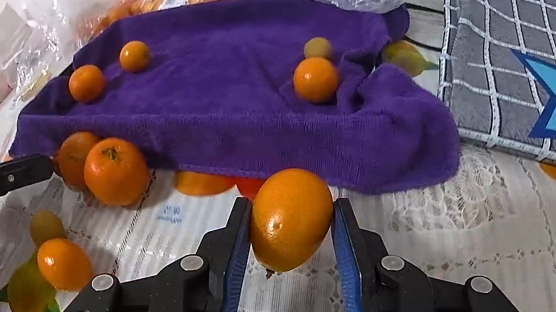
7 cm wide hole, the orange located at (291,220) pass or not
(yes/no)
Yes
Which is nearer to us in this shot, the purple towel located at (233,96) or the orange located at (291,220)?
The orange
